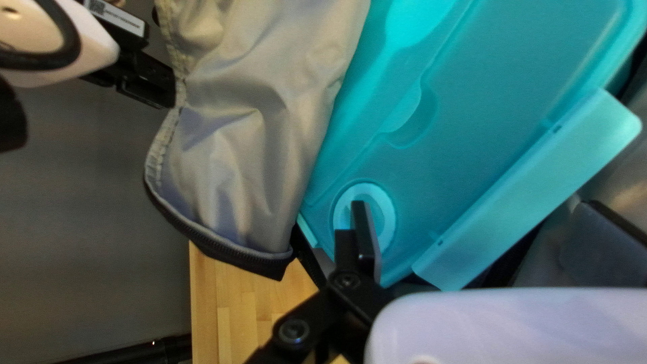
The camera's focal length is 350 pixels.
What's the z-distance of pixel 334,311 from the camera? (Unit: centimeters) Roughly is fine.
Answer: 10
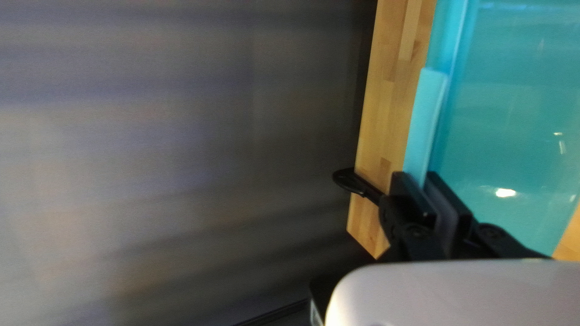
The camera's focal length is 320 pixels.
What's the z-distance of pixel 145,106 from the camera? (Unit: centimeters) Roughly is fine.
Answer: 58
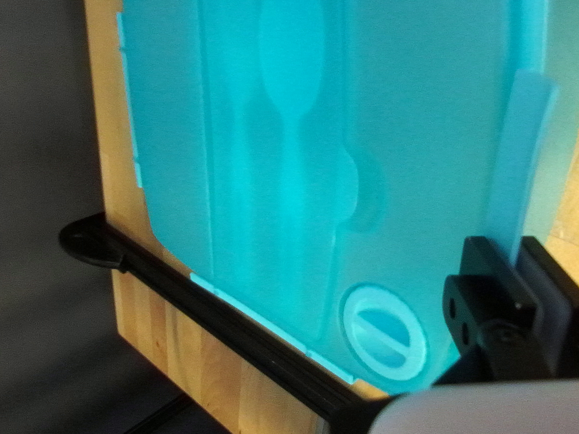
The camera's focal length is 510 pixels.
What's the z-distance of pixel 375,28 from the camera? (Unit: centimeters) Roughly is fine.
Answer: 15
